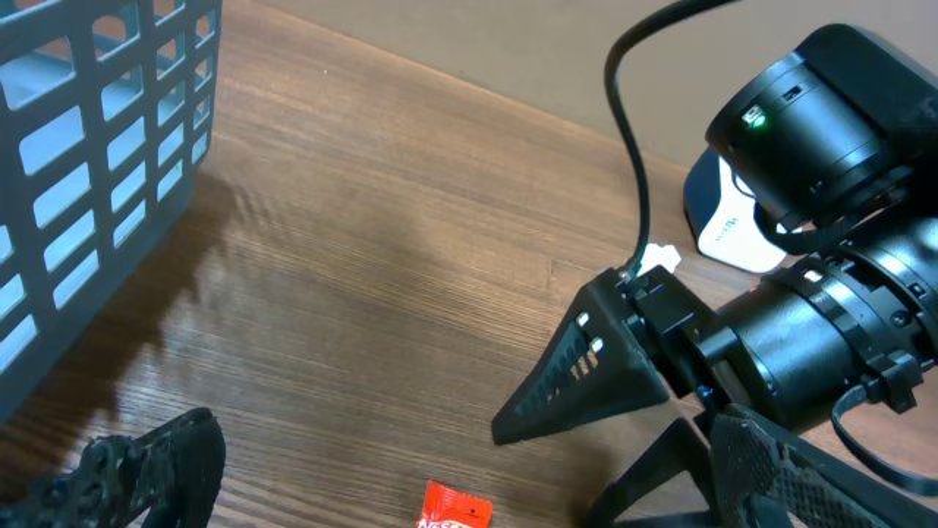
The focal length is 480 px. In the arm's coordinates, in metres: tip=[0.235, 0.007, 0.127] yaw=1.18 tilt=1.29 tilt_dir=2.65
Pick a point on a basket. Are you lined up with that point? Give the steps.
Basket: pixel (109, 60)
Going straight down, the gripper lands: below the image
Offset right in the image ~ -0.125 m
Offset up in the image ~ 0.116 m
Image right, in the arm's axes = (cos(yaw), sin(yaw)) = (cos(1.18), sin(1.18)) = (0.381, 0.925)
Image up, in the arm's axes = (-sin(yaw), cos(yaw)) = (-0.925, 0.381)
Move = offset right * image right + offset up * image up = -0.125 * (0.381, 0.925) + 0.116 * (-0.925, 0.381) = (-0.155, -0.071) m
New position = tip + move = (0.235, 0.007) + (-0.155, -0.071) = (0.080, -0.064) m
Distance to move = sqrt((-0.155)**2 + (-0.071)**2) = 0.170 m
Lined up (within 0.02 m)? 0.170 >= 0.02, so no
